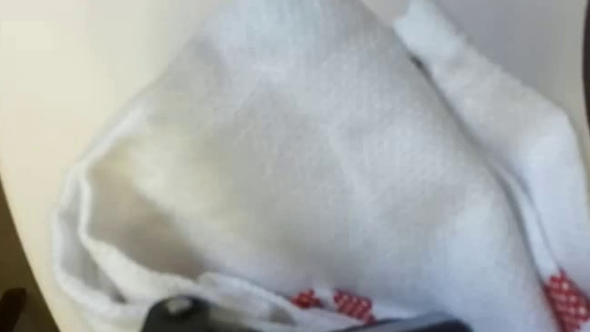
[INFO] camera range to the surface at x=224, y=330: 12.4 cm
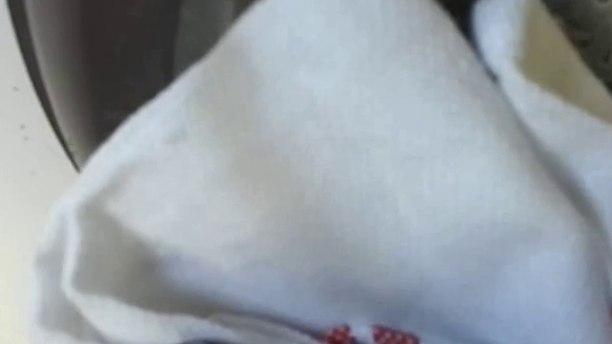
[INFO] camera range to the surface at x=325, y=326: 14.2 cm
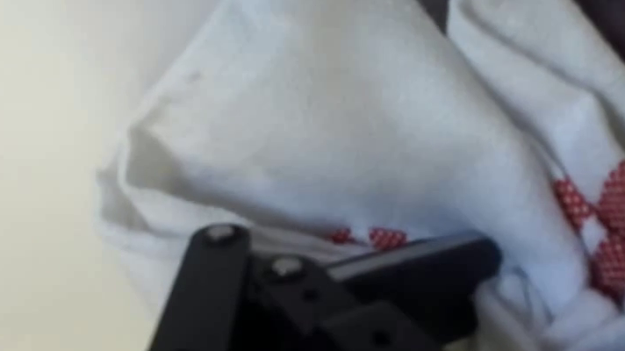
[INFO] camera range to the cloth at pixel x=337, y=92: 13.4 cm
